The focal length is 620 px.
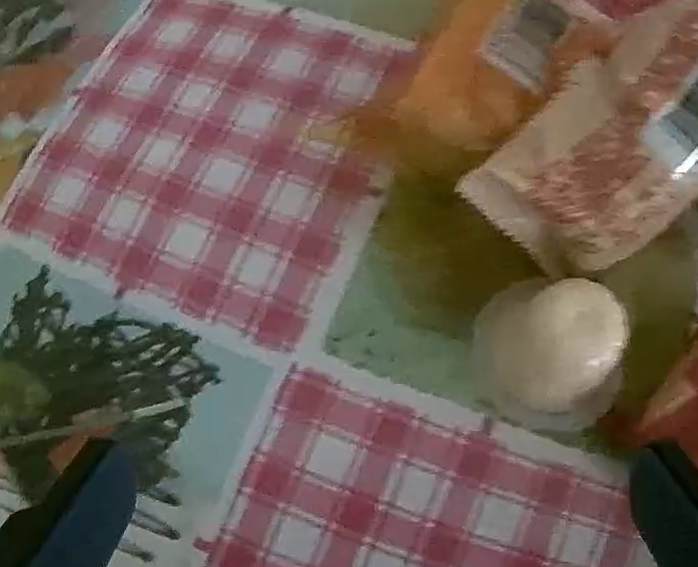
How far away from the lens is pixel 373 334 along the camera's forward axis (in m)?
0.19

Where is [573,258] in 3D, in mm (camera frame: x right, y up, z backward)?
(61, 7, -161)

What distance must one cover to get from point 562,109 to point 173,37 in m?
0.16

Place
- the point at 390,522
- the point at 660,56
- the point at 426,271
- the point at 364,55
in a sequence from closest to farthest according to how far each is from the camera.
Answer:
the point at 660,56 → the point at 390,522 → the point at 426,271 → the point at 364,55

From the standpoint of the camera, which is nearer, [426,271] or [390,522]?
[390,522]

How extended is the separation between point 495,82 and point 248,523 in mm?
147

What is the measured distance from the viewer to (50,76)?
0.22 meters

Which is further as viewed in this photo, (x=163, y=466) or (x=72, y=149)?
(x=72, y=149)

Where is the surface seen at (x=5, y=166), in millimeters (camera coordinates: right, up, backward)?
(-134, 45, -210)

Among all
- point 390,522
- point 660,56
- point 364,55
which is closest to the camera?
point 660,56

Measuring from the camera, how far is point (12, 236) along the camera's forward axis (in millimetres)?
200

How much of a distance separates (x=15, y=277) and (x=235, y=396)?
92mm

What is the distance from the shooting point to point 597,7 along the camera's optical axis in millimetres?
231

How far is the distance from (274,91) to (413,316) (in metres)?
0.10

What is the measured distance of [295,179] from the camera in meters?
0.20

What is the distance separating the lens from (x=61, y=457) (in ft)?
0.57

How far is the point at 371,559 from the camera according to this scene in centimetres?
16.3

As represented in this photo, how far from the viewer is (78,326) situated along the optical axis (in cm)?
18.8

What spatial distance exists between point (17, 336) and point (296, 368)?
3.85 inches

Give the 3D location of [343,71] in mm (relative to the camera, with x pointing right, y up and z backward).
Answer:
(-2, 79, -220)

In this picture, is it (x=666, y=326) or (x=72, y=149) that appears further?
(x=72, y=149)

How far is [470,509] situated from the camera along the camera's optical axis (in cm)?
16.8

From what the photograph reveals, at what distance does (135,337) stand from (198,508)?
57 mm
